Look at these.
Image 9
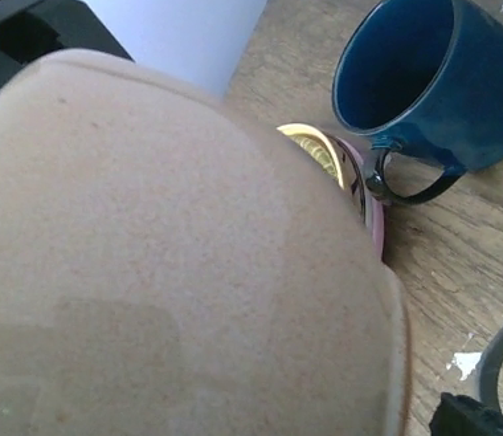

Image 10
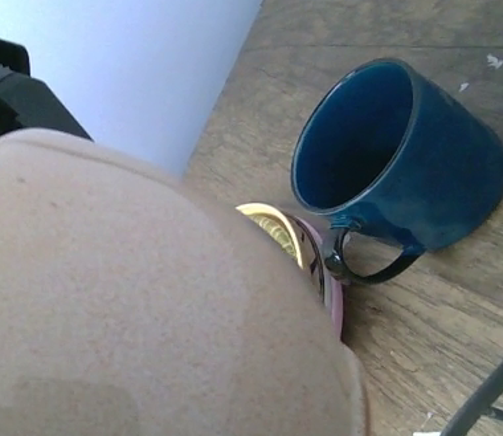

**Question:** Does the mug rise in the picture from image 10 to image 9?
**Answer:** yes

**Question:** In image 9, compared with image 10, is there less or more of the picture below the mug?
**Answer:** more

